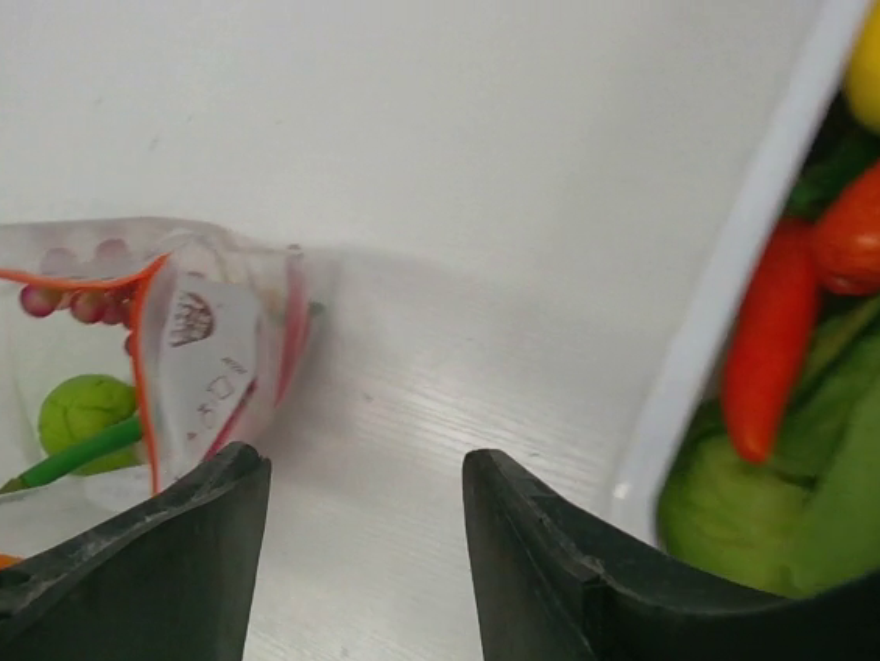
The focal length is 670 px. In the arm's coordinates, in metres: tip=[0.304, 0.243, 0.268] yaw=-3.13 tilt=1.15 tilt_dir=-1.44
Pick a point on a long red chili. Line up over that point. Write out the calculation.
Long red chili: at (770, 334)
Going straight down, the gripper lands at: (481, 514)
Gap right in the picture ≈ 0.131 m
Gap up in the picture ≈ 0.064 m
Picture right, in the arm's axes = (cos(yaw), sin(yaw)) = (cos(-3.13), sin(-3.13)) = (-1.000, -0.012)
Picture up, in the arm's axes = (-sin(yaw), cos(yaw)) = (0.012, -1.000)
Move = gap right × picture right + gap up × picture up = 0.131 × (-1.000, -0.012) + 0.064 × (0.012, -1.000) = (-0.130, -0.066) m
Target = tip + move = (0.304, 0.243) + (-0.130, -0.066) = (0.174, 0.177) m
Length of the move = √((-0.130)² + (-0.066)²) = 0.146 m
Already lined up (within 0.02 m)? 0.146 ≥ 0.02, so no
